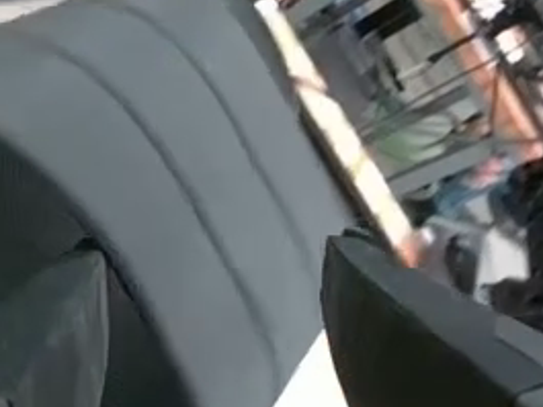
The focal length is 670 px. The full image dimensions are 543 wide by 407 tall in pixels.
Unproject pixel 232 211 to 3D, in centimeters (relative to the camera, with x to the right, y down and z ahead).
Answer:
(-0.8, 0.2, 13.1)

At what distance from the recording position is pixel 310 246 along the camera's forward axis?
15.1 centimetres

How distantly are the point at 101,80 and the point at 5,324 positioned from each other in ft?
0.197

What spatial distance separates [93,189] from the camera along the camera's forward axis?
109 mm

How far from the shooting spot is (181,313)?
0.115m

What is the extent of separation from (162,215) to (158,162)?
0.010 meters

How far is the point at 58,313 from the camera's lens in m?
0.073

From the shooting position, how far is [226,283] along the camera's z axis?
0.125 m

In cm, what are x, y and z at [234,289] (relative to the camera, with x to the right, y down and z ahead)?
(-0.7, 1.6, 12.7)

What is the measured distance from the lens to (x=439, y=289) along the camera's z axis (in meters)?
0.088

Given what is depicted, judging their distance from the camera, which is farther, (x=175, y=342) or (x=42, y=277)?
(x=175, y=342)

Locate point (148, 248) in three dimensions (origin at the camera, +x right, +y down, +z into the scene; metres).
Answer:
(-0.021, 0.008, 0.113)

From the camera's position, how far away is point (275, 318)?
135mm

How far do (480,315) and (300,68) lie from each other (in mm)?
704

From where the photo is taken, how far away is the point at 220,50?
0.154m

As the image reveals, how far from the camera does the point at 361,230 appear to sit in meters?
0.690

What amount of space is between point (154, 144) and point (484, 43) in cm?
186.0

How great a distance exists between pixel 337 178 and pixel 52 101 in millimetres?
598

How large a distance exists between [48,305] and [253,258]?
0.199 feet
